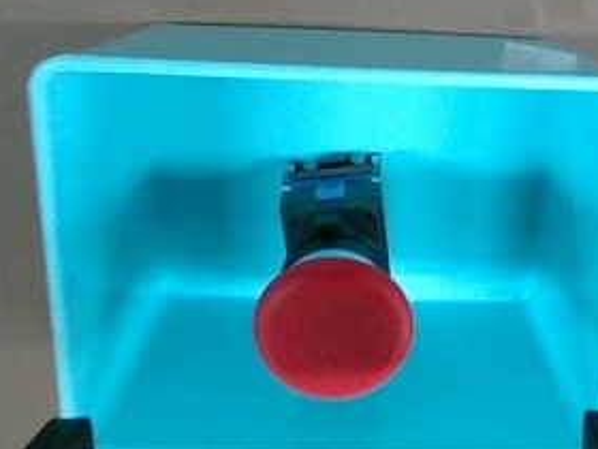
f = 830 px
Q: Which one is closer to the lens, the cyan bin seen at (347, 101) or the red button seen at (334, 323), in this image?
A: Comparing the cyan bin seen at (347, 101) and the red button seen at (334, 323), the smaller distance from the camera belongs to the red button.
Q: Which has more distance from the camera: the spot at pixel (464, 274) or the spot at pixel (325, 334)?
A: Of the two, the spot at pixel (325, 334) and the spot at pixel (464, 274), the farther is the spot at pixel (464, 274).
Q: Between the spot at pixel (419, 285) and the spot at pixel (502, 400), which is at greater depth?
A: Looking at the spot at pixel (419, 285) and the spot at pixel (502, 400), the one further back is the spot at pixel (419, 285).
Q: Which lies at the greater depth: the spot at pixel (58, 420) or the spot at pixel (362, 355)?
A: Comparing the spot at pixel (362, 355) and the spot at pixel (58, 420), the more distant object is the spot at pixel (362, 355).
Q: Distance of the spot at pixel (255, 16) from the lens? Measure in millimeters.
A: The spot at pixel (255, 16) appears at a camera distance of 246 mm.
